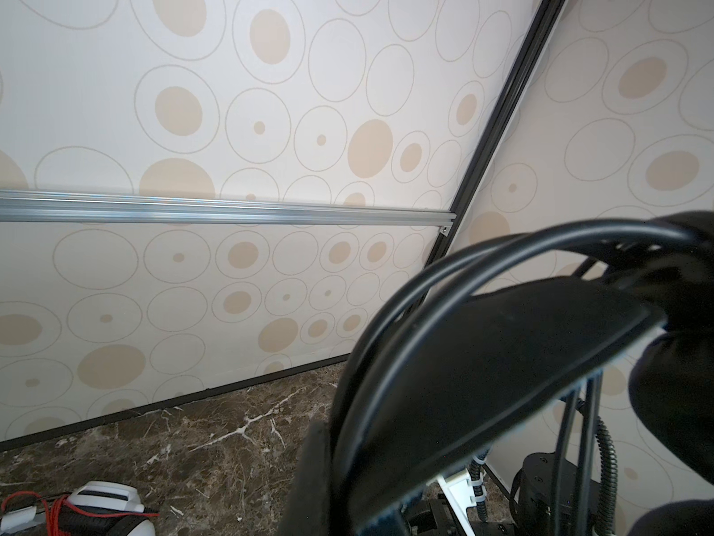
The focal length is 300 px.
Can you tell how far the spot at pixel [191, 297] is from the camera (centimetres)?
55.8
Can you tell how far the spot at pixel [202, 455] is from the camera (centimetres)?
55.6
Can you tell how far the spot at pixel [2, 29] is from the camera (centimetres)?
28.2
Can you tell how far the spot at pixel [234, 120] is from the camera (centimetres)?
44.0
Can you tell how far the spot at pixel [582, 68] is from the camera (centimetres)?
60.8
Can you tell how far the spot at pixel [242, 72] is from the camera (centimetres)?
41.4
